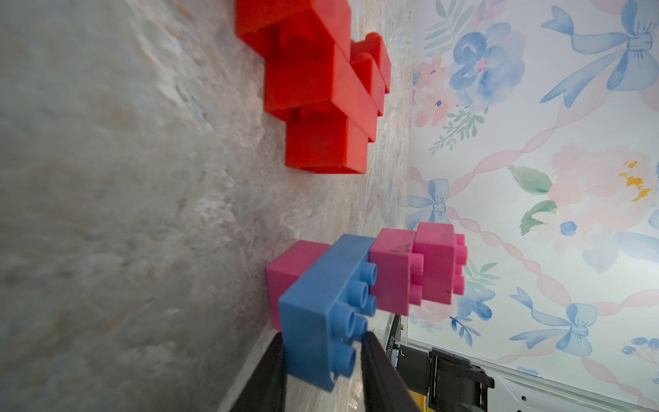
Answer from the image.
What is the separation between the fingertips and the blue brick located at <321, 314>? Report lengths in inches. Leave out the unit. 1.2
